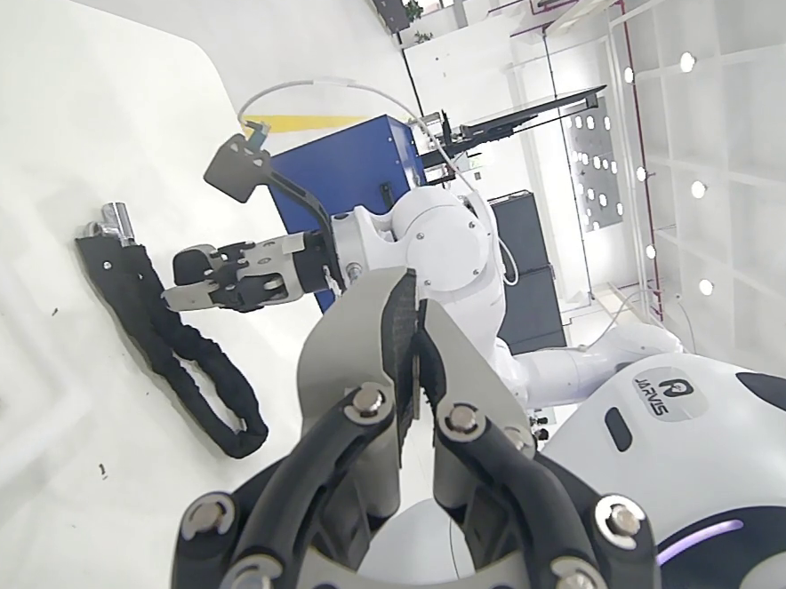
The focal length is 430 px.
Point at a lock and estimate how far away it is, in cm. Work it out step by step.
Position in the image: (168, 349)
Edge pixels: (92, 223), (253, 452)
Span in pixels = √((253 − 92)² + (452 − 223)²) = 280 px
Real span ≈ 26.9 cm
Distance = focal length × real span ÷ span in pixels = 430 × 26.9 ÷ 280 = 41.3 cm
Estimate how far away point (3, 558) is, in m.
0.227
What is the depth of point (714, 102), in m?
4.744
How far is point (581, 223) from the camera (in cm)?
664.1
